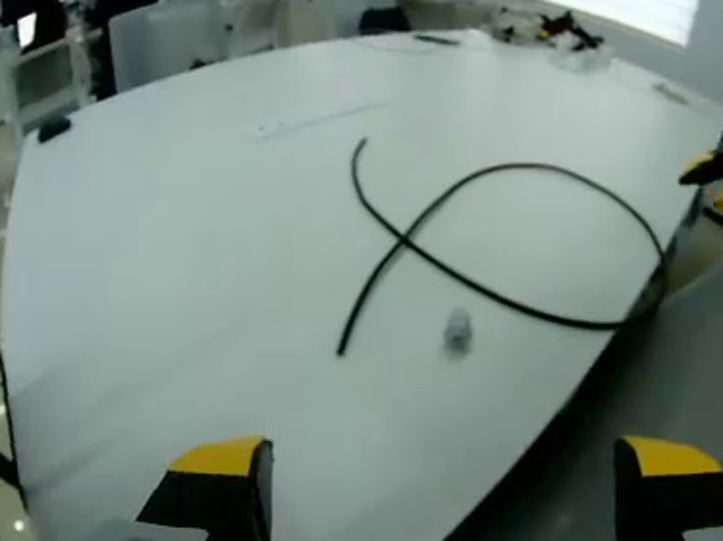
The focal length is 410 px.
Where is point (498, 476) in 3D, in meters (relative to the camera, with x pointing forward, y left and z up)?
(0.242, -0.087, -0.143)

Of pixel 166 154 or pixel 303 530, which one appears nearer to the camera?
pixel 303 530

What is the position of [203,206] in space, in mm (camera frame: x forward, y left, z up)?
(486, 202, 77)

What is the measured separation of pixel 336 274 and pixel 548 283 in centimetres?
21.4

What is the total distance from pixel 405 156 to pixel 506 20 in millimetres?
1317

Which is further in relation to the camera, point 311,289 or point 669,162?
point 669,162

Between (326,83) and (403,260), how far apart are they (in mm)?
618

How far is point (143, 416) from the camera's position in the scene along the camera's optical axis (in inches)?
10.86

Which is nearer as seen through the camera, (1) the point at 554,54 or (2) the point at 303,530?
(2) the point at 303,530

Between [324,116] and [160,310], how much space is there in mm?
480

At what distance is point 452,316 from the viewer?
0.35 metres

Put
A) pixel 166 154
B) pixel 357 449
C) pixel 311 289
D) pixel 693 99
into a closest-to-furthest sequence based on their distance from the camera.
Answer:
pixel 357 449, pixel 311 289, pixel 166 154, pixel 693 99

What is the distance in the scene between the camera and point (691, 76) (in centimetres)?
155.2

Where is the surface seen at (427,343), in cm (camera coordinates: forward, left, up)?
(33.3, -5.4, -6.1)

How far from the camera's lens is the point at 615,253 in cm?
41.8

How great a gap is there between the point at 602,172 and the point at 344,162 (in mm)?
419

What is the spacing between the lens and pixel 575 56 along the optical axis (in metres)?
1.34

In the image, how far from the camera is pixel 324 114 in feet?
2.31

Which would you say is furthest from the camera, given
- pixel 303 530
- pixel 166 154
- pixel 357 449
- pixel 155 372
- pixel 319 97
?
pixel 319 97

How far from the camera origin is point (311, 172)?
0.55 m

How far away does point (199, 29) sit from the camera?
122.9 centimetres

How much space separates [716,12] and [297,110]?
233.5 cm

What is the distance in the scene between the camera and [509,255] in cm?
41.8
